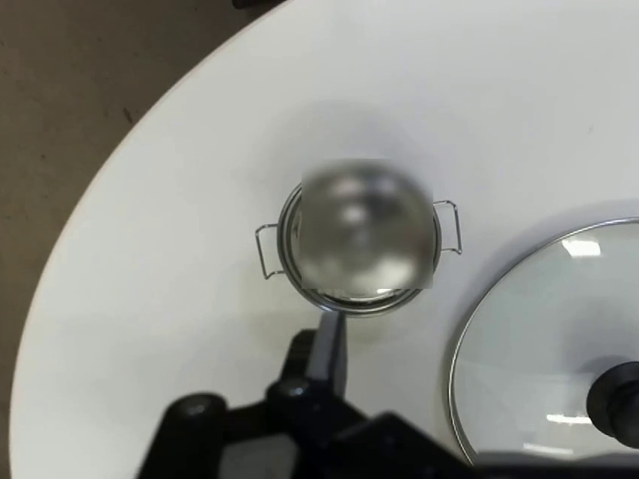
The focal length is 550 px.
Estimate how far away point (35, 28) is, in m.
1.025
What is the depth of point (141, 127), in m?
0.358
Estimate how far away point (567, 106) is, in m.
0.341
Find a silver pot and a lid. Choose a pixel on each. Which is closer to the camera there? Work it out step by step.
Silver pot: at (358, 236), depth ≈ 33.5 cm
Lid: at (555, 330), depth ≈ 38.5 cm
Comparison: 33.5 < 38.5
Closer to the camera: silver pot
